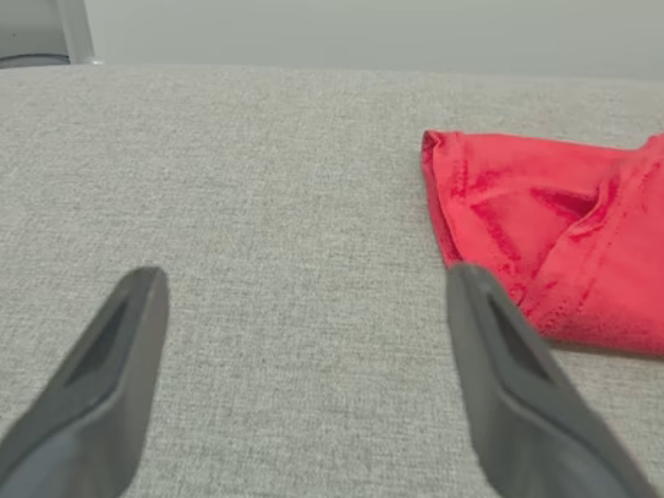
A string stretched from the surface at (45, 438) to the surface at (182, 191) would measure 0.237 m.
For the surface at (394, 468) versus the surface at (191, 6), closer to the camera is the surface at (394, 468).
From the lens, the surface at (269, 273) is about 0.259 m away.
